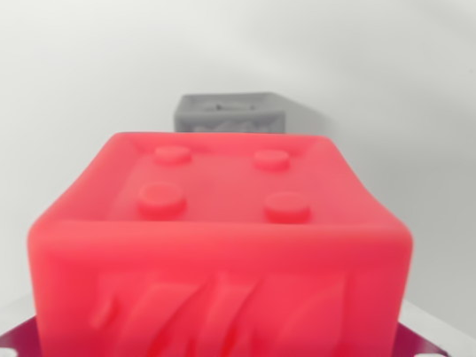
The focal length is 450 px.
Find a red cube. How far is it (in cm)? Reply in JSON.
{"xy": [193, 245], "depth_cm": 6.7}
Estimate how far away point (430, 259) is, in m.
0.295
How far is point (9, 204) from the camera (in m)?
0.284
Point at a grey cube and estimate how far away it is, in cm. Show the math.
Location: (248, 112)
Endpoints: (175, 112), (284, 112)
Size in pixels = 284 - 175 = 109 px
Physical size ≈ 5.3 cm
Depth = focal length × physical size / size in pixels = 450 × 5.3 / 109 = 21.9 cm
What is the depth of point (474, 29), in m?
0.254
